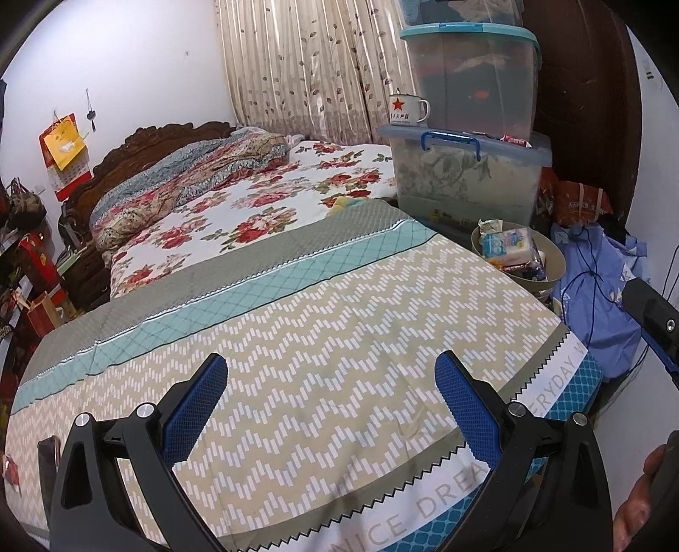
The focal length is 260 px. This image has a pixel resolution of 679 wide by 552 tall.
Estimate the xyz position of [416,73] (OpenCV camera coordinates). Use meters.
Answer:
(0.223, -0.571, 0.502)

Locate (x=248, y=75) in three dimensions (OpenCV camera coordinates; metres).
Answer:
(-0.722, -1.797, 1.604)

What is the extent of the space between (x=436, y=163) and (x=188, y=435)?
0.700 metres

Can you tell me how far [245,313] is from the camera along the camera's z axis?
0.370 metres

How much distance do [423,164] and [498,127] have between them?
0.772 ft

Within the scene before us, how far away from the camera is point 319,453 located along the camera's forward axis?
202mm

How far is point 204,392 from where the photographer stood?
8.7 centimetres

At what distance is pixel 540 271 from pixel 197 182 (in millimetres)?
1621

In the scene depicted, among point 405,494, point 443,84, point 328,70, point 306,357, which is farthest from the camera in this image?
point 328,70

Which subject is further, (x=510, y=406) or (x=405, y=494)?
(x=405, y=494)

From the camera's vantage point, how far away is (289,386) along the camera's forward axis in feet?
0.866

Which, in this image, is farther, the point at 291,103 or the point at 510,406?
the point at 291,103

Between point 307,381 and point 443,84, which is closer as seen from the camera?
point 307,381

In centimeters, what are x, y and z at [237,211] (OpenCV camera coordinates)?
(-38.2, -29.9, 96.6)

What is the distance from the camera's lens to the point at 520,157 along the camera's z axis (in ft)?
1.351

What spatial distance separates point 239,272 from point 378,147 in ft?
3.812

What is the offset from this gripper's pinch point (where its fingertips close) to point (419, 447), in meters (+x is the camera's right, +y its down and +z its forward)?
(0.078, 0.111, 0.063)

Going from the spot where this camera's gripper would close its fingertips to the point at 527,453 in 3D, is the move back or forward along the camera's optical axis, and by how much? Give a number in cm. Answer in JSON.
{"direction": "back", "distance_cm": 8.7}

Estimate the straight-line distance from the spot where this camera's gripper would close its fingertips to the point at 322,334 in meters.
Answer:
0.189

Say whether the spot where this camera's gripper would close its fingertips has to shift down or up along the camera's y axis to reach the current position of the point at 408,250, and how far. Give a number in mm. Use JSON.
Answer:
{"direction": "up", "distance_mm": 98}

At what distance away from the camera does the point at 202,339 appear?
33.3 cm

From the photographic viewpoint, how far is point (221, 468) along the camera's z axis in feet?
0.625

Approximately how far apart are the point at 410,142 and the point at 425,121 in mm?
85

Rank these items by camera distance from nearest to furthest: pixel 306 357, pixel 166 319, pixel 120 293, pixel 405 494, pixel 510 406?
pixel 510 406
pixel 405 494
pixel 306 357
pixel 166 319
pixel 120 293

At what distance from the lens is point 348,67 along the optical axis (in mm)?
1106

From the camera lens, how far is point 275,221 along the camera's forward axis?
31.43 inches

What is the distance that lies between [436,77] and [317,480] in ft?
2.679
